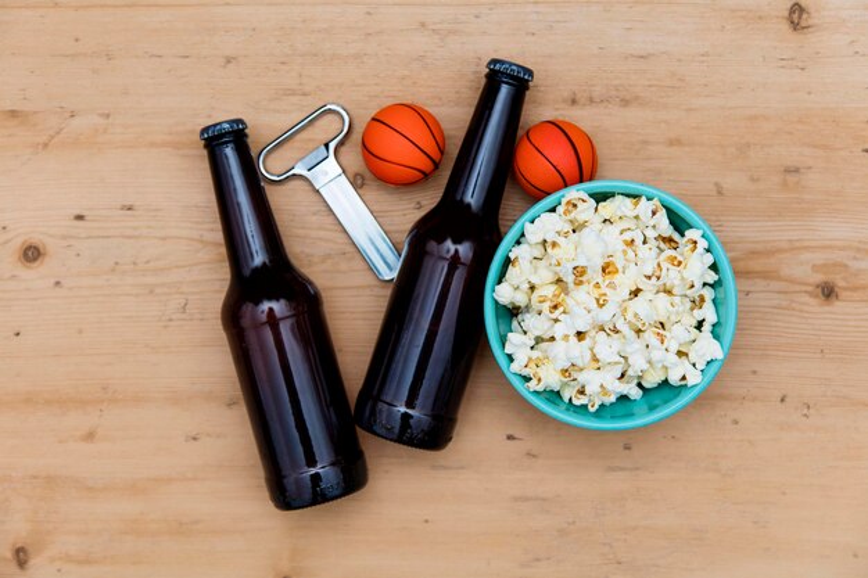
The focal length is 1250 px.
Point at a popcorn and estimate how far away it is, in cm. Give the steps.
Position in the image: (608, 300)
Edges: (494, 294), (716, 311)
Size in the image = sqrt((716 - 494)^2 + (311 - 294)^2) = 223 px
True size: about 12.4 cm
Distance from the camera = focal length * true size / size in the image = 1250 * 12.4 / 223 = 69.5 cm
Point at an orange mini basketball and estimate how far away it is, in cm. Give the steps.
Position in the image: (402, 144)
Edges: (363, 158), (443, 129)
Size in the image = sqrt((443 - 363)^2 + (158 - 129)^2) = 85 px
True size: about 4.9 cm
Distance from the camera = focal length * true size / size in the image = 1250 * 4.9 / 85 = 72.1 cm
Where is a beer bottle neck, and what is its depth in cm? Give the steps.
Position in the image: (243, 207)
Edges: (223, 135), (259, 268)
Size in the image = sqrt((259 - 223)^2 + (268 - 135)^2) = 138 px
True size: about 7.8 cm
Distance from the camera = focal length * true size / size in the image = 1250 * 7.8 / 138 = 70.7 cm
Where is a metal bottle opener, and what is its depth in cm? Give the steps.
Position in the image: (339, 193)
Edges: (293, 126), (394, 277)
Size in the image = sqrt((394 - 293)^2 + (277 - 126)^2) = 182 px
True size: about 11.0 cm
Distance from the camera = focal length * true size / size in the image = 1250 * 11.0 / 182 = 75.5 cm
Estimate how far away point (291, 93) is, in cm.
77.0
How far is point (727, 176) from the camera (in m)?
0.77
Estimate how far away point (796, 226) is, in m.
0.77
